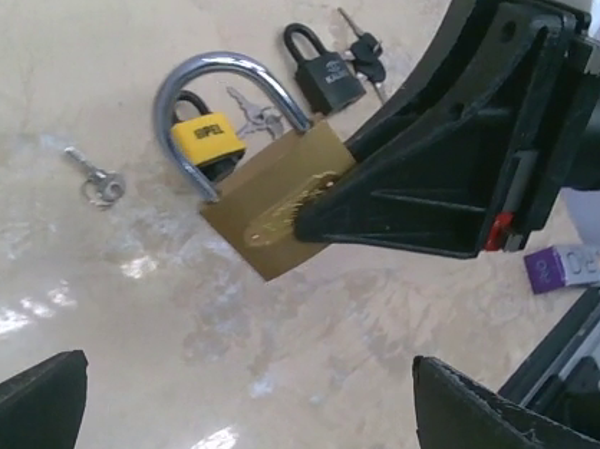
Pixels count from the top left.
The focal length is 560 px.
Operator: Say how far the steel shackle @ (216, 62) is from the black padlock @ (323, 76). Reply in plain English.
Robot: Straight-line distance, the steel shackle @ (216, 62) to the black padlock @ (323, 76): 300 mm.
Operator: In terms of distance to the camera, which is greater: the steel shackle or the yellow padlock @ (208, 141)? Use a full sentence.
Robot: Given the steel shackle and the yellow padlock @ (208, 141), the farther one from the lens is the yellow padlock.
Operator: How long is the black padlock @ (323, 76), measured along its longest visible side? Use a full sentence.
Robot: The true length of the black padlock @ (323, 76), not its pixel size, is 91 mm.
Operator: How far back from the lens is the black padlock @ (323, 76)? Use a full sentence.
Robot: From the lens, the black padlock @ (323, 76) is about 486 mm away.
